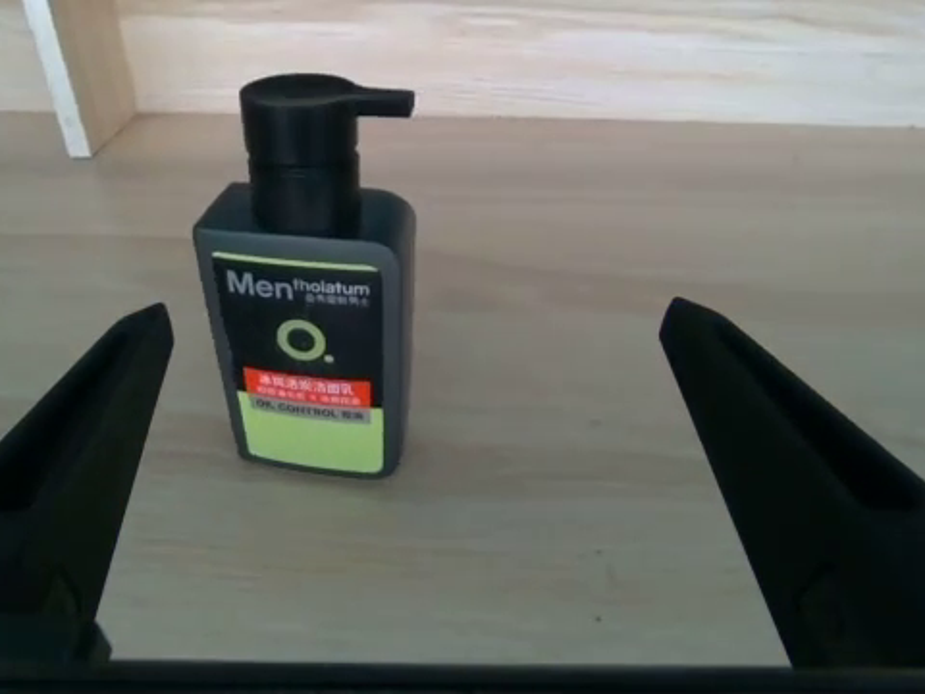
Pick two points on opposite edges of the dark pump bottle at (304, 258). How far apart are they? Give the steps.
True size ≈ 14.0 cm
Opposite edges: (304, 76), (304, 469)
Size in pixels = 469 - 76 = 393 px
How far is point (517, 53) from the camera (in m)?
0.51
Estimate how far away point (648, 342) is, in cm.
30.5
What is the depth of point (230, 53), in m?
0.53
